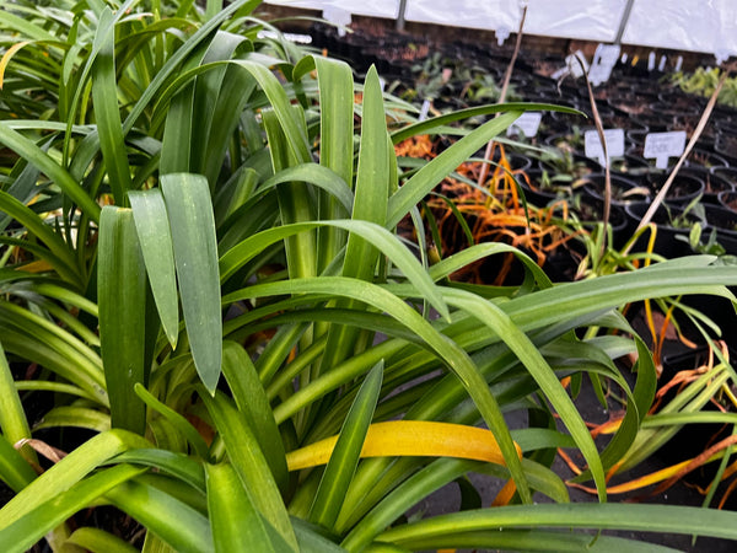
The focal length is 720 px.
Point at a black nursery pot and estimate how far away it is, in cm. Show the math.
Position in the image: (665, 230)
Opposite edges: (624, 209), (690, 248)
Span in the image = √((690 − 624)² + (248 − 209)²) = 77 px
Actual span ≈ 16.7 cm
Distance = focal length × actual span / span in the image = 720 × 16.7 / 77 = 156.2 cm
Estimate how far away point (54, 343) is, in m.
0.730
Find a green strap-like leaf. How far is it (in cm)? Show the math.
Position in the image: (423, 333)
Opposite edges: (261, 284), (528, 488)
Span in the image = √((528 − 261)² + (488 − 284)²) = 336 px
Actual span ≈ 26.9 cm
Distance = focal length × actual span / span in the image = 720 × 26.9 / 336 = 57.6 cm
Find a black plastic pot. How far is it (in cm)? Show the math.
Position in the image: (690, 431)
Opposite edges: (684, 352), (700, 484)
Span in the image = √((700 − 684)² + (484 − 352)²) = 133 px
Actual span ≈ 20.4 cm
Distance = focal length × actual span / span in the image = 720 × 20.4 / 133 = 110.4 cm
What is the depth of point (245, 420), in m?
0.620
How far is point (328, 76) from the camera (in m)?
0.735
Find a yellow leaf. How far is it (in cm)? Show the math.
Position in the image: (409, 443)
Opposite edges: (286, 455), (517, 447)
Span in the image = √((517 − 286)² + (455 − 447)²) = 231 px
Actual span ≈ 20.2 cm
Distance = focal length × actual span / span in the image = 720 × 20.2 / 231 = 63.0 cm
